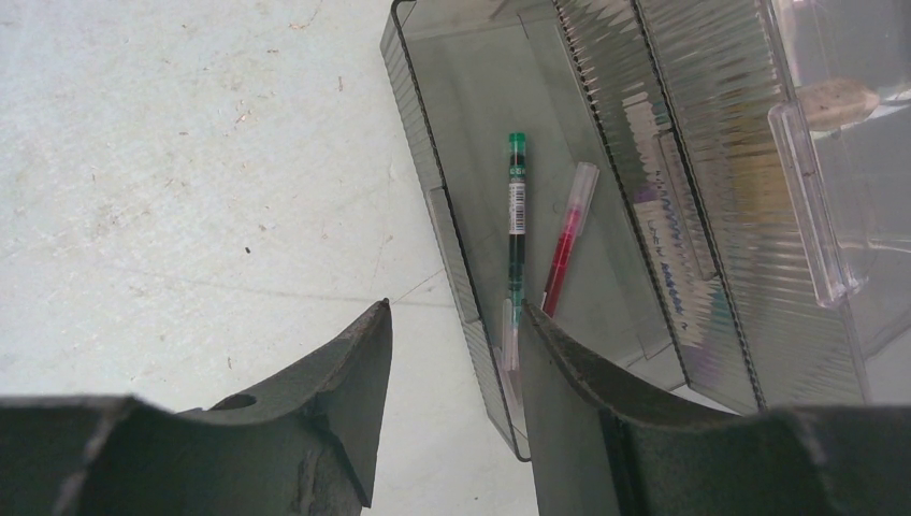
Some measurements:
The red pen lies at roughly 28 cm from the camera.
Relative to the gripper, the red pen is on the right.
